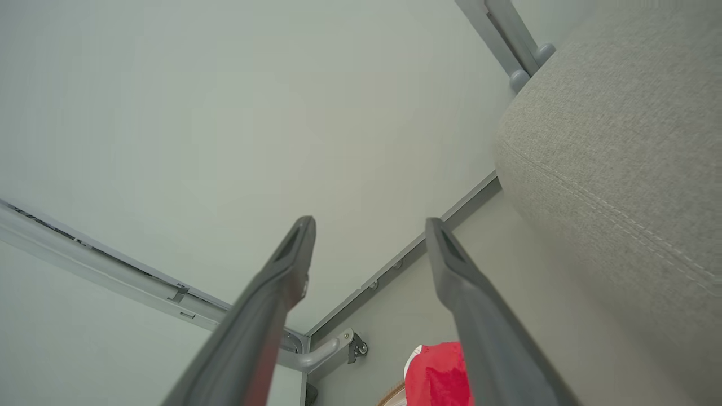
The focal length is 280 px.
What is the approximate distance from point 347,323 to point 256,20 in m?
0.865

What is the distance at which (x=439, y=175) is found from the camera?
0.682m

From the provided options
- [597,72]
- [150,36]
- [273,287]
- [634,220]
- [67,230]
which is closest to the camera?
[273,287]

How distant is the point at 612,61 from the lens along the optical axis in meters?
0.241

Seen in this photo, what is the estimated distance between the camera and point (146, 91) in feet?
1.740

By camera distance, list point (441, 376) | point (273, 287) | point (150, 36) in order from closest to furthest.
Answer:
point (273, 287)
point (441, 376)
point (150, 36)

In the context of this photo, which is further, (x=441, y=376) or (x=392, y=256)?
(x=392, y=256)

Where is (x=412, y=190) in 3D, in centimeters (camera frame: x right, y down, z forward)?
(13.3, -2.8, 69.7)

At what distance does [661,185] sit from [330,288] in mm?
775

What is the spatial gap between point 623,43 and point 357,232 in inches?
23.94

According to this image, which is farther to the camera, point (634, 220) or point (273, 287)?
point (634, 220)

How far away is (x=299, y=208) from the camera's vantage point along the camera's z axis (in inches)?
27.46

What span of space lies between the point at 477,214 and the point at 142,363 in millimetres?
855

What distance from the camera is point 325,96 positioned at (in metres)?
0.576

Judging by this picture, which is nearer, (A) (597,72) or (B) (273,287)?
(B) (273,287)

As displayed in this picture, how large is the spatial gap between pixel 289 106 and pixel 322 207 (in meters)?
0.252

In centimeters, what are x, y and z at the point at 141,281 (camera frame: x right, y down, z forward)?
(-55.3, 20.2, 68.3)

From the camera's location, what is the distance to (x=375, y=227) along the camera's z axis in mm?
743

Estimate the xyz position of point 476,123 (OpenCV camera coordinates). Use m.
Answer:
(0.265, -0.179, 0.625)

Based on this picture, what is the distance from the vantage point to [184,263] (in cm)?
74.4

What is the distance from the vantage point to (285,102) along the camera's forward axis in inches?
22.58

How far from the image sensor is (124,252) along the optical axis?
706mm

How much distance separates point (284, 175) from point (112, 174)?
1.248 ft
